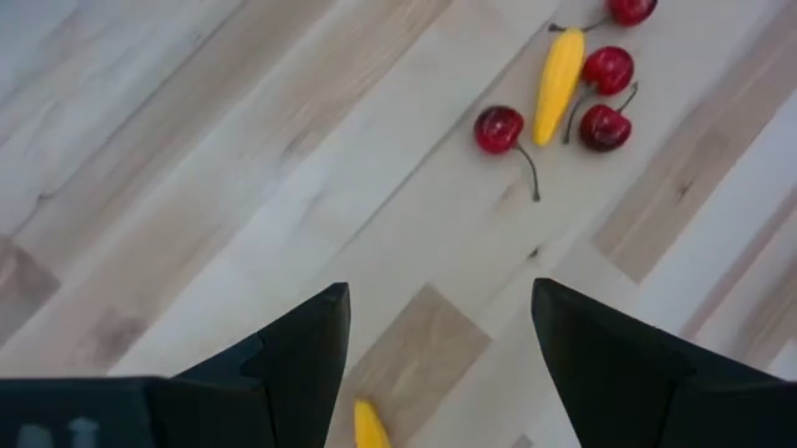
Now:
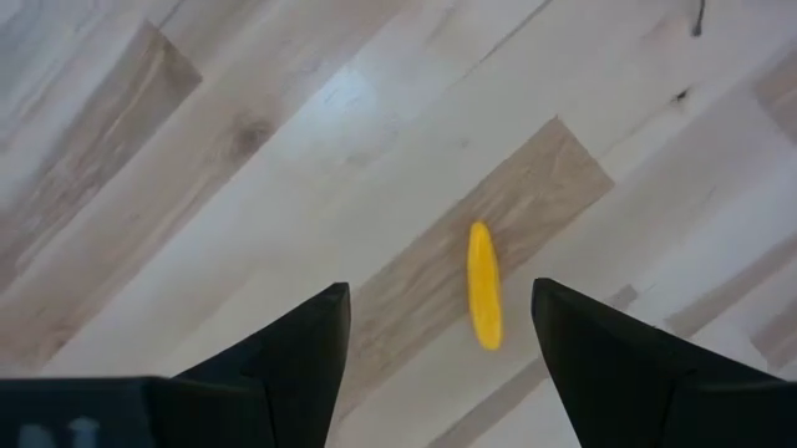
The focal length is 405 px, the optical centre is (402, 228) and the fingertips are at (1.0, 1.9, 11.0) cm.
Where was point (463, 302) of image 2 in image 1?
out of view
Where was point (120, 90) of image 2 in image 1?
out of view
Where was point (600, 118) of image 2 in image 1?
[468, 281]
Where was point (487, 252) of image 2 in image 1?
[374, 431]
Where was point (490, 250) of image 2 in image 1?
[377, 429]
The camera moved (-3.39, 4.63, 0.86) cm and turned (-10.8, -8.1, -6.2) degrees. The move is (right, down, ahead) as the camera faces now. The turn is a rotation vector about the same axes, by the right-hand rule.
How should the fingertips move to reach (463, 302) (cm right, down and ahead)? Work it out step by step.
Same point in image 1: out of view, so can't triangulate
Depth ≈ 21.0 cm
Right of the camera = (x − centre x) × depth / focal length = (463 − 402) × 21.0 / 405 = 3.2 cm
Down from the camera = (y − centre y) × depth / focal length = (302 − 228) × 21.0 / 405 = 3.8 cm
From the fingertips = (right, down, depth) − fingertips = (3.2, 3.8, 21.0) − (1.0, 1.9, 11.0) = (2.2, 1.9, 10.0) cm
Would the fingertips close on that exact spot? no
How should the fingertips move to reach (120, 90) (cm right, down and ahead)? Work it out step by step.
Same point in image 1: out of view, so can't triangulate
Depth ≈ 20.1 cm
Right of the camera ≈ -14.2 cm
Down from the camera ≈ -6.9 cm
From the fingertips = (right, down, depth) − fingertips = (-14.2, -6.9, 20.1) − (1.0, 1.9, 11.0) = (-15.2, -8.8, 9.1) cm
Would the fingertips close on that exact spot? no
